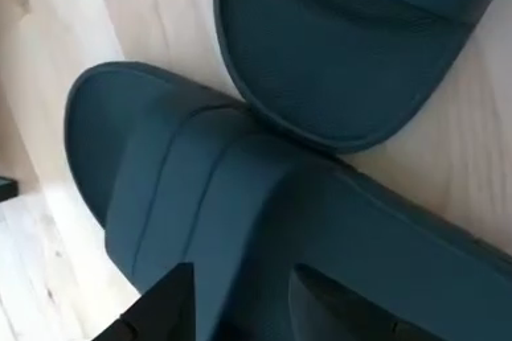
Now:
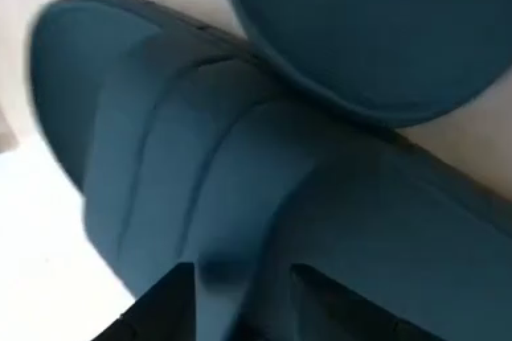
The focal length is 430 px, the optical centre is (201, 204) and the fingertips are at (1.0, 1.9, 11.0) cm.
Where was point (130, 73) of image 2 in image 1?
[153, 115]
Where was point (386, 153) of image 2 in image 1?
[337, 174]
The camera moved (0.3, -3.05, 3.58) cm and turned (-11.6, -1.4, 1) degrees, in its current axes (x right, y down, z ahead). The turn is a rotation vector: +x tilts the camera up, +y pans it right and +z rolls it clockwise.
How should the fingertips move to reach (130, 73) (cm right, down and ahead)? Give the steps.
Same point in image 1: (153, 115)
Lens distortion: small
Corrected for the turn = (153, 115) rotated by (11.6, 1.4, -1) degrees = (158, 20)
Shift in y = 20 - 73 = -53 px
Pixels from centre = 20 - 204 = -184 px
Depth = (focal length * move down - pixels from centre * move ahead) / shift = (430 * (-3.05) - (-184) * 3.58) / (-53) = (-1311.5 - (-658.72)) / (-53) = -652.78 / (-53) = 12.3 cm
Right of the camera = (x - centre x) * depth / focal length = (130 - 201) * 12.3 / 430 = -2.0 cm
Down from the camera = (y - centre y) * depth / focal length = (73 - 204) * 12.3 / 430 = -3.7 cm
Offset = (right, down, depth) - fingertips = (-2.0, -3.7, 12.3) - (1.0, 1.9, 11.0) = (-3.0, -5.6, 1.3) cm
Between the fingers? no
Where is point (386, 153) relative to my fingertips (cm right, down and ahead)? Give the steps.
Same point in image 1: (337, 174)
Lens distortion: small
Corrected for the turn = (337, 174) rotated by (11.6, 1.4, -1) degrees = (353, 81)
Shift in y = 81 - 153 = -72 px
Pixels from centre = 81 - 204 = -123 px
Depth = (focal length * move down - pixels from centre * move ahead) / shift = (430 * (-3.05) - (-123) * 3.58) / (-72) = (-1311.5 - (-440.34)) / (-72) = -871.16 / (-72) = 12.1 cm
Right of the camera = (x - centre x) * depth / focal length = (386 - 201) * 12.1 / 430 = 5.2 cm
Down from the camera = (y - centre y) * depth / focal length = (153 - 204) * 12.1 / 430 = -1.4 cm
Offset = (right, down, depth) - fingertips = (5.2, -1.4, 12.1) - (1.0, 1.9, 11.0) = (4.2, -3.3, 1.1) cm
Between the fingers? no
